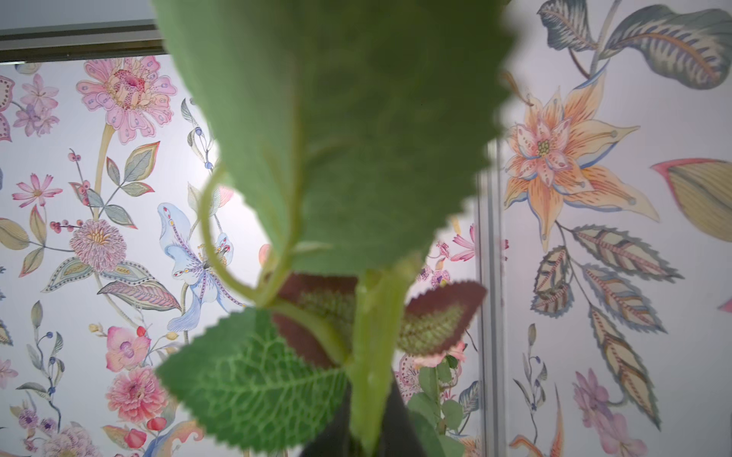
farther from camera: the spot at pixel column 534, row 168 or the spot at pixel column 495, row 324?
Comparing how far the spot at pixel column 534, row 168 and the spot at pixel column 495, row 324 are from the camera, the farther is the spot at pixel column 495, row 324.

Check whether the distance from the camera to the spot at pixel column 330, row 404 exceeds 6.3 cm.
yes

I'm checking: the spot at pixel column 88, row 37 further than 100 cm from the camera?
no

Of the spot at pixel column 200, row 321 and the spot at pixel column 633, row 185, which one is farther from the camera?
Between the spot at pixel column 200, row 321 and the spot at pixel column 633, row 185, the one that lies farther from the camera is the spot at pixel column 200, row 321.

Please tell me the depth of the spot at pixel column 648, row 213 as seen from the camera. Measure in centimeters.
Judging by eye, the spot at pixel column 648, row 213 is 24.0 cm from the camera.

